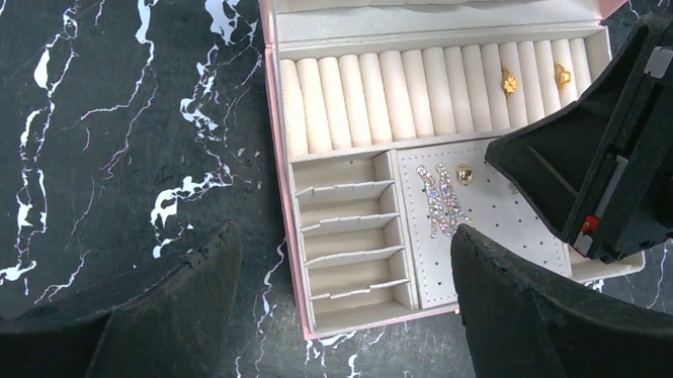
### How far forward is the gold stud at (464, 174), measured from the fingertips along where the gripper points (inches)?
3.8 in

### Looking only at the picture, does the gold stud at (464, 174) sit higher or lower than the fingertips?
higher

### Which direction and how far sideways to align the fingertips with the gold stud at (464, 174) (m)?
0.073 m right

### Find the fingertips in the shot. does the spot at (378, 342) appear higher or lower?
lower

